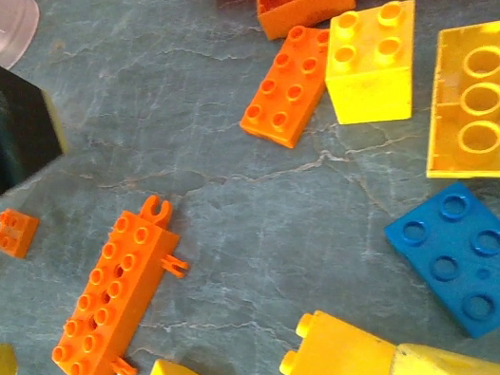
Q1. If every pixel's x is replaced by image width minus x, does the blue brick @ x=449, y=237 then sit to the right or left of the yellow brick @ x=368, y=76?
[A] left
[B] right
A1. [A] left

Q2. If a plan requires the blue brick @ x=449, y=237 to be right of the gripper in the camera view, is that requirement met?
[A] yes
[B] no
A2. [A] yes

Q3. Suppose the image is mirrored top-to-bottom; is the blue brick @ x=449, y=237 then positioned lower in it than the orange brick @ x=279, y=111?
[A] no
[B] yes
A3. [A] no

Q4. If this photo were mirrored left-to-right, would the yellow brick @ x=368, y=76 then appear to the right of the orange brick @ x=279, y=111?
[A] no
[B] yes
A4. [A] no

